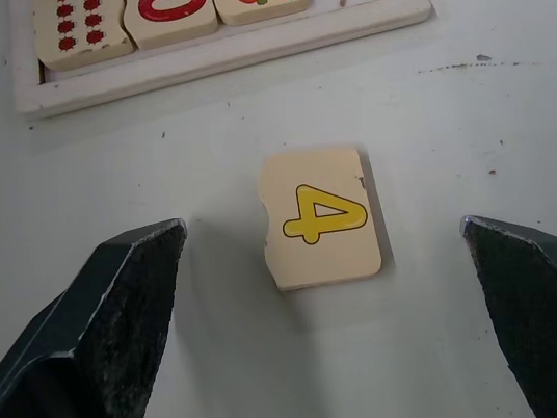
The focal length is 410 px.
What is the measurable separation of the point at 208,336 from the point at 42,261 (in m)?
0.049

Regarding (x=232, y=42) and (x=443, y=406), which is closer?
(x=443, y=406)

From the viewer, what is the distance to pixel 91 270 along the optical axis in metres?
0.068

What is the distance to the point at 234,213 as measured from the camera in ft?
0.352

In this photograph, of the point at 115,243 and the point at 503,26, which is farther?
the point at 503,26

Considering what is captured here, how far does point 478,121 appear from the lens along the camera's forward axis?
0.112 metres

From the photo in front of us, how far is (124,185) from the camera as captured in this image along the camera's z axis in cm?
11.2

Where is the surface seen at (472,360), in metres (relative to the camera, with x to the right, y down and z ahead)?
(0.044, 0.035, 0.091)

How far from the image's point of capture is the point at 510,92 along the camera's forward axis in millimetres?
115

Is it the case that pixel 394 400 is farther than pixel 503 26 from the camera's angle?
No

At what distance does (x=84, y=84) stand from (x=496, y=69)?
0.402 feet

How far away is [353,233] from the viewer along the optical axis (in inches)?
3.98

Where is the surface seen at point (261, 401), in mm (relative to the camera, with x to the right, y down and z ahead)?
(-4, 44, 92)

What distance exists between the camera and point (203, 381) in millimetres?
94

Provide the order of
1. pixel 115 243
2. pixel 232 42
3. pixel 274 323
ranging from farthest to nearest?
1. pixel 232 42
2. pixel 274 323
3. pixel 115 243

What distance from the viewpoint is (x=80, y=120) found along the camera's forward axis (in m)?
0.120

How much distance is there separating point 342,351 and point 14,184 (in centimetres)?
10.1

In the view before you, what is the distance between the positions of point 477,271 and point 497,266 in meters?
0.012

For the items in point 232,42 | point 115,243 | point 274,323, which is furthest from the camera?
point 232,42

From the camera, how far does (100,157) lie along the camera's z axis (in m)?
0.116

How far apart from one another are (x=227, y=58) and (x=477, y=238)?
0.279ft

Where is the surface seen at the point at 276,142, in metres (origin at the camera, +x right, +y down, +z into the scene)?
(0.000, -0.018, 0.114)

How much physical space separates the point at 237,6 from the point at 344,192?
0.068 metres
